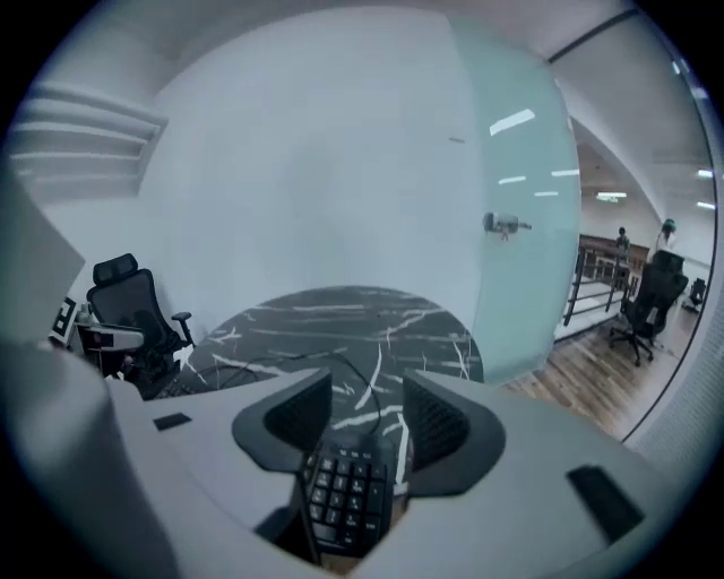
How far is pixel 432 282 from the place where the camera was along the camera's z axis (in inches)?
32.39

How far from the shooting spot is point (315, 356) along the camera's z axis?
1.215 ft

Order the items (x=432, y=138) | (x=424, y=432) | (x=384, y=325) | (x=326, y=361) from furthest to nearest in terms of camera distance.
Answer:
1. (x=432, y=138)
2. (x=384, y=325)
3. (x=326, y=361)
4. (x=424, y=432)

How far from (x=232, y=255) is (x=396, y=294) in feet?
2.935

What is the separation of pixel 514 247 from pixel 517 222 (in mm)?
176

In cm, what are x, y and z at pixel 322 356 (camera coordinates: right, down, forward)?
(-9.9, 16.1, 37.1)

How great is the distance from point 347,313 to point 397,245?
1.356ft

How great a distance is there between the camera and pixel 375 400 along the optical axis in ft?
0.849

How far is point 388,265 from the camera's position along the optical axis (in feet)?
2.653

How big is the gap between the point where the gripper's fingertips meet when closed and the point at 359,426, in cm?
19.0

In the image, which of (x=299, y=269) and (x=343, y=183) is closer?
(x=343, y=183)

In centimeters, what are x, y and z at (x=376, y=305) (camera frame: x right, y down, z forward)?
(3.6, 6.8, 61.2)

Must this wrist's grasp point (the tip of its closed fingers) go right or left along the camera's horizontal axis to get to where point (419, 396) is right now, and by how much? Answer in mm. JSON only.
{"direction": "right", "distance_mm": 34}

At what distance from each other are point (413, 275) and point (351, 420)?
696mm

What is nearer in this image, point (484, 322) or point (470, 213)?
point (470, 213)

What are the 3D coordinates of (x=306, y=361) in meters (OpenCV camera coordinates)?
(-0.136, 0.168, 0.356)

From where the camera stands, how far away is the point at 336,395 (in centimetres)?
27.1

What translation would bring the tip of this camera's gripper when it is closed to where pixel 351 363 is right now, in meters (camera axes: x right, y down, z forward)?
(-0.025, 0.111, 0.241)

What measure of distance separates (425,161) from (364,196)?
0.334 meters

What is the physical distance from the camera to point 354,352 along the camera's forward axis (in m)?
0.383

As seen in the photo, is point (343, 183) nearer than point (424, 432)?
No

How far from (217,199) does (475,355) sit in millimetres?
1285

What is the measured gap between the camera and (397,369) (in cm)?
32.6

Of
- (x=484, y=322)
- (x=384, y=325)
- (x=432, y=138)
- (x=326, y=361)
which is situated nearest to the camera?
(x=326, y=361)

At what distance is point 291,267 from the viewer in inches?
32.27

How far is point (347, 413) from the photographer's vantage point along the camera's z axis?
238 mm

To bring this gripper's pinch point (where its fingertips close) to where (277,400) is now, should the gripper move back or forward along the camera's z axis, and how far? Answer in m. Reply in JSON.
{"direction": "back", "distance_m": 0.049}
